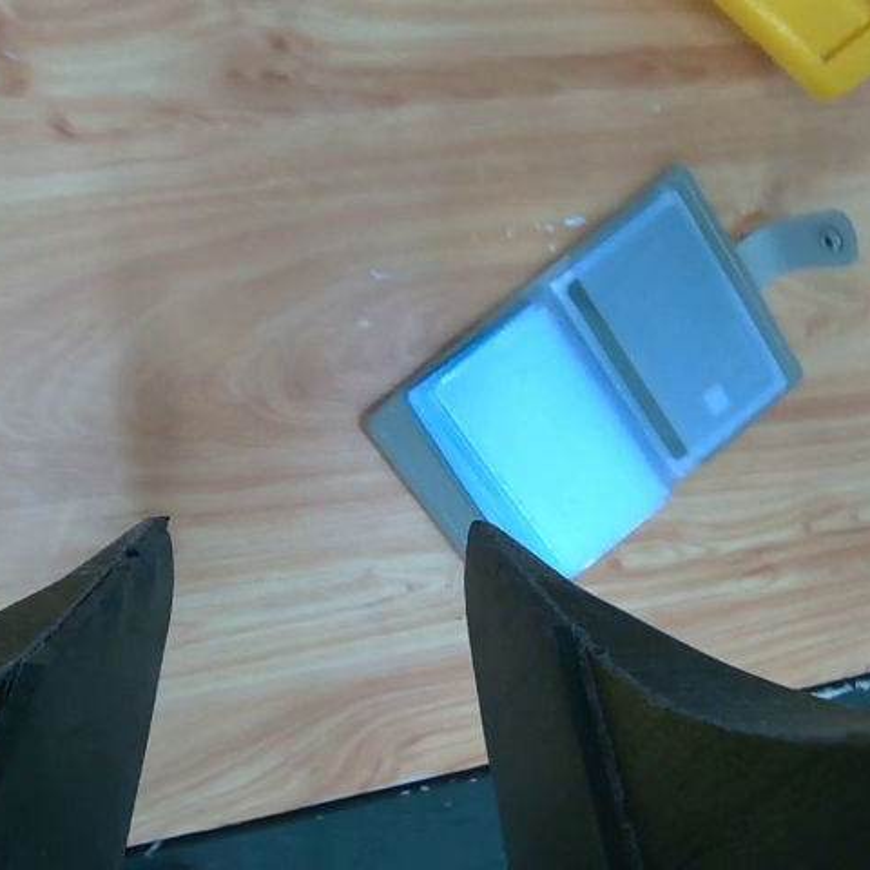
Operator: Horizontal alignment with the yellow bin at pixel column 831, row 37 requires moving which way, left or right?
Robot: right
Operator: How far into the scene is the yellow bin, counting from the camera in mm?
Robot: 266
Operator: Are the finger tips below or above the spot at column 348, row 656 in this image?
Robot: above
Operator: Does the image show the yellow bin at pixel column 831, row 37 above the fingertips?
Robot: yes
